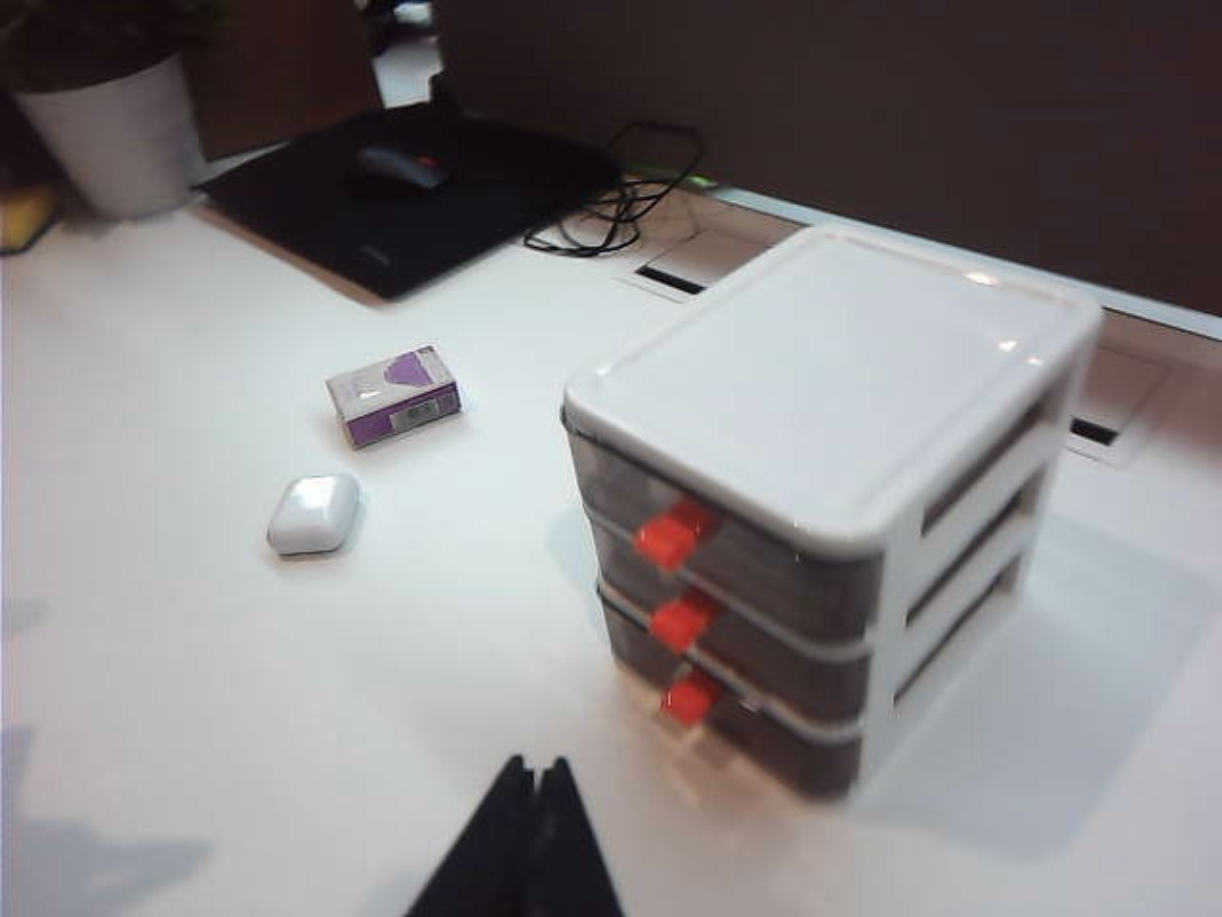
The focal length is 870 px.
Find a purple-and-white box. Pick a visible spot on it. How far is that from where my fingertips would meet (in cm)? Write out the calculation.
Where the fingertips would meet: pixel (540, 794), depth ≈ 9.6 cm
Purple-and-white box: pixel (384, 400), depth ≈ 55.8 cm
Ahead = object depth − fingertip depth = 55.8 − 9.6 = 46.2 cm
Right of the fingertips ≈ -14.4 cm
Down from the fingertips ≈ -7.3 cm
Straight-line distance = √(ahead² + right² + down²) = √(46.2² + (-14.4)² + (-7.3)²) = 48.9 cm
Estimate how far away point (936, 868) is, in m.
0.323
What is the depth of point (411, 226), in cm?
77.2
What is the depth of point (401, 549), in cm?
48.8
